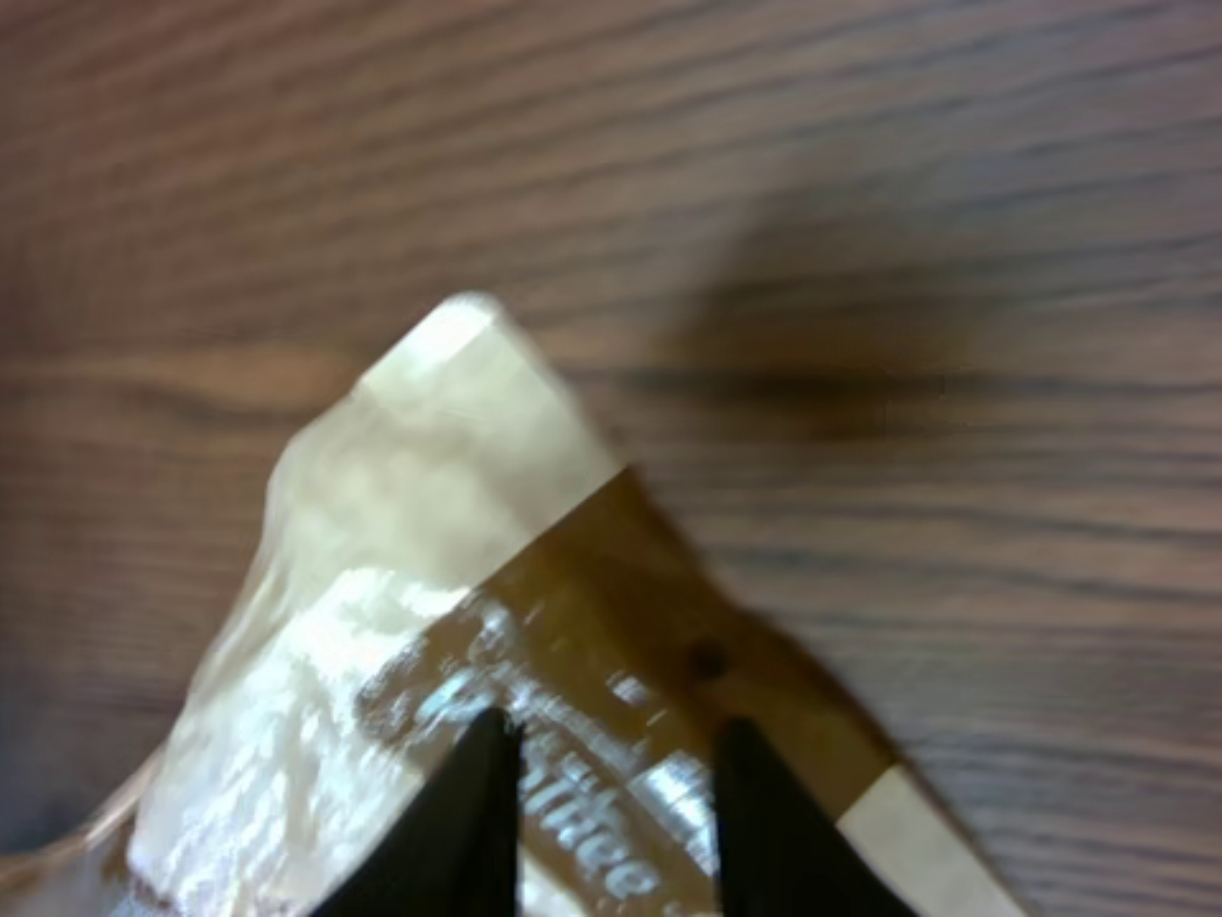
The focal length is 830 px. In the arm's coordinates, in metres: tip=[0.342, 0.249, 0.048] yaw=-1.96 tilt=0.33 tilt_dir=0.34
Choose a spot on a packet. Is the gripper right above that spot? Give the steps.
Packet: pixel (474, 582)
Spot straight below the gripper: (710, 594)
Error right in the image ≈ -0.041 m
Error up in the image ≈ 0.003 m
Image right, in the arm's axes = (cos(yaw), sin(yaw)) = (cos(-1.96), sin(-1.96)) = (-0.379, -0.925)
Image up, in the arm's axes = (-sin(yaw), cos(yaw)) = (0.925, -0.379)
Move = error right × image right + error up × image up = -0.041 × (-0.379, -0.925) + 0.003 × (0.925, -0.379) = (0.018, 0.037) m
Target = tip + move = (0.342, 0.249) + (0.018, 0.037) = (0.360, 0.286) m
Length of the move = √(0.018² + 0.037²) = 0.041 m
Lined up (within 0.02 m)? 0.041 ≥ 0.02, so no
